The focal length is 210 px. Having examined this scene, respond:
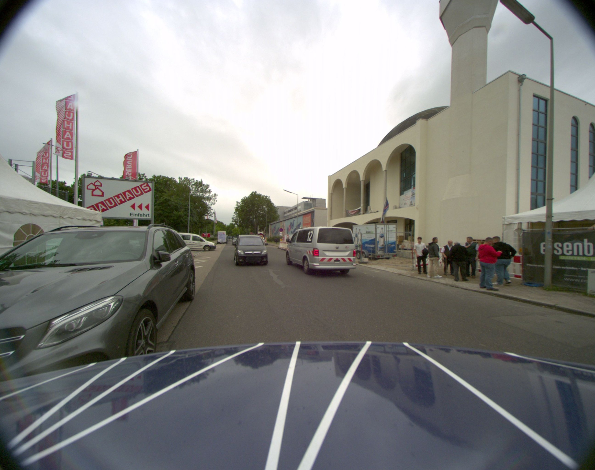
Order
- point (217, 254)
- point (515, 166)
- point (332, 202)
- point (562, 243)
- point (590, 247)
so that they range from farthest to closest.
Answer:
point (332, 202) > point (217, 254) > point (515, 166) > point (562, 243) > point (590, 247)

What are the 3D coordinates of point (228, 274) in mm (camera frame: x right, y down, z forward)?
(-3053, 1582, 9023)

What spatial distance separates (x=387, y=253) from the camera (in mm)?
14170

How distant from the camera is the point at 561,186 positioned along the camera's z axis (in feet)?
46.8

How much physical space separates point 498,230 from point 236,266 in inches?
623

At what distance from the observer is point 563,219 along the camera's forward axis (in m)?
8.95

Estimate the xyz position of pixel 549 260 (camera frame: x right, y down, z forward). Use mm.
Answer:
(8060, 736, 6713)

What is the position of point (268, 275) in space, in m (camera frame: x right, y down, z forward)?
(-1.23, 1.59, 8.59)

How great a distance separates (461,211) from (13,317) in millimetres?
18695

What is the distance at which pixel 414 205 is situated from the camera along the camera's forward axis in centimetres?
1977

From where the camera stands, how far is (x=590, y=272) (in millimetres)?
6120

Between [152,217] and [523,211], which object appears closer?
[523,211]

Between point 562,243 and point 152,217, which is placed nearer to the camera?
point 562,243

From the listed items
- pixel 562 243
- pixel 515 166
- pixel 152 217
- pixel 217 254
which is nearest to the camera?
pixel 562 243

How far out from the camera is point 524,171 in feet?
42.7

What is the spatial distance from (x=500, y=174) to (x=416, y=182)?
220 inches

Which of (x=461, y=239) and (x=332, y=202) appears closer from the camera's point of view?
(x=461, y=239)

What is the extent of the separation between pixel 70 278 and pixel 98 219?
8182mm

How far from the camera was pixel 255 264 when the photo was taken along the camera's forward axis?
10.3 metres

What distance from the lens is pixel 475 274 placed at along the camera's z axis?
8668 millimetres

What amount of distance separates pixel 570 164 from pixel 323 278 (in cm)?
2047

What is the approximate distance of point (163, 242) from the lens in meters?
4.12

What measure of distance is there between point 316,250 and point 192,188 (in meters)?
63.0
